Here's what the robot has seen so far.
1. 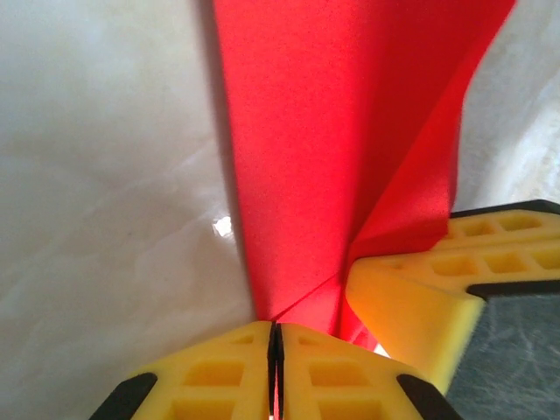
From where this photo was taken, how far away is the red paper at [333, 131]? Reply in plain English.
Estimated at 87 mm.
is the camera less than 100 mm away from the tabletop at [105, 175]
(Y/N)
Y
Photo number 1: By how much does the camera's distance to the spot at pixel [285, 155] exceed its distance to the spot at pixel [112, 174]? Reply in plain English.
It's 20 mm farther away.
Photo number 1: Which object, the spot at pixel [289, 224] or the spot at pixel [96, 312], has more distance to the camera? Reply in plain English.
It would be the spot at pixel [289, 224].
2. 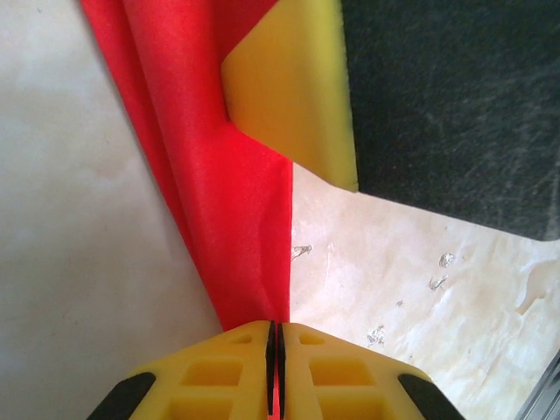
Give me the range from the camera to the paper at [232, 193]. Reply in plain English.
That's 89 mm.
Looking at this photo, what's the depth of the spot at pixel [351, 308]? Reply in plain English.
It's roughly 121 mm from the lens.
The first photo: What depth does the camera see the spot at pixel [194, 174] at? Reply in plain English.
70 mm or so.
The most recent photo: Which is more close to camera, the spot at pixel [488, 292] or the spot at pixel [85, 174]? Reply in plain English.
The spot at pixel [85, 174], it seems.
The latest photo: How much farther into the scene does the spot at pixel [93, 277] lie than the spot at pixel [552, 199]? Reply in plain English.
27 mm.
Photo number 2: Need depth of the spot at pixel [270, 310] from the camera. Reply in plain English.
100 mm.
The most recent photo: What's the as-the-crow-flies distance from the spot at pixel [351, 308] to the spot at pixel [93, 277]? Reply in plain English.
It comes to 83 mm.
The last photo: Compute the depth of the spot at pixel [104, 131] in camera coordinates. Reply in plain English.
73 mm.
